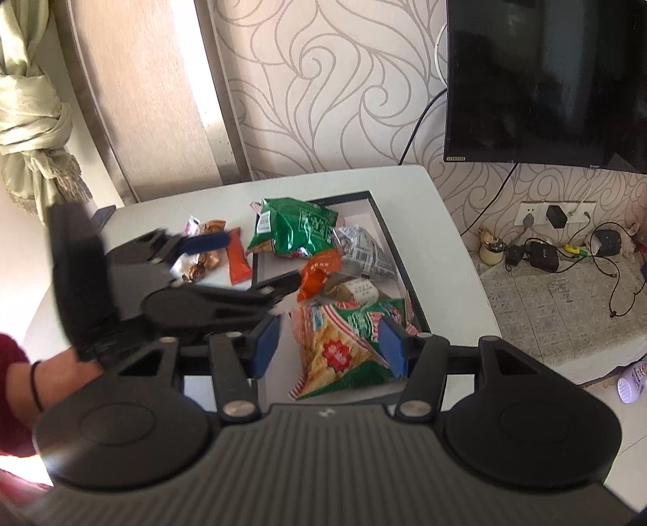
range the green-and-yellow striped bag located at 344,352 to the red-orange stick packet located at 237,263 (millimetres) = 237
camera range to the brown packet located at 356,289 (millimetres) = 322
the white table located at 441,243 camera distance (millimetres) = 407
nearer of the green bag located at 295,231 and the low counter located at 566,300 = green bag
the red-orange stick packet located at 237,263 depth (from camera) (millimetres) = 411
